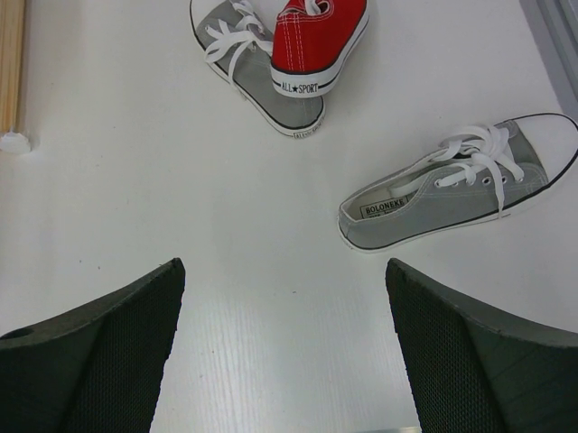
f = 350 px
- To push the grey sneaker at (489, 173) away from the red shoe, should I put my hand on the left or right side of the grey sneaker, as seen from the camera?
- left
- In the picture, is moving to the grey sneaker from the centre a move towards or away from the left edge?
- away from
